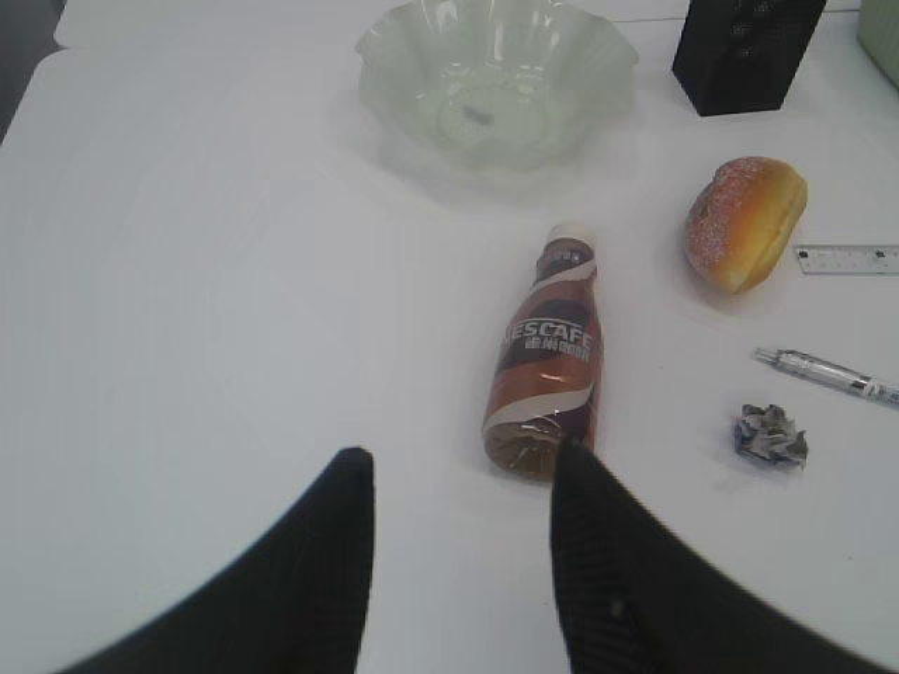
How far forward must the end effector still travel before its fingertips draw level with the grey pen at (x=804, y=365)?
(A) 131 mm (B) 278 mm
(B) 278 mm
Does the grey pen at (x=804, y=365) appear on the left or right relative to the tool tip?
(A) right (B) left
(A) right
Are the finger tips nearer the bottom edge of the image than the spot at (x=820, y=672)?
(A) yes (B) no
(B) no
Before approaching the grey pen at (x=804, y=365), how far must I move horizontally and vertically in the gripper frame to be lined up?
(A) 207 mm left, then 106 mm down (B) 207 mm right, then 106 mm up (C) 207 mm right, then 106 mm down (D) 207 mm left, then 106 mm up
(C) 207 mm right, then 106 mm down
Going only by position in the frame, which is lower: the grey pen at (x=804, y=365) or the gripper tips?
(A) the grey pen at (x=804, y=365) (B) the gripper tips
(B) the gripper tips
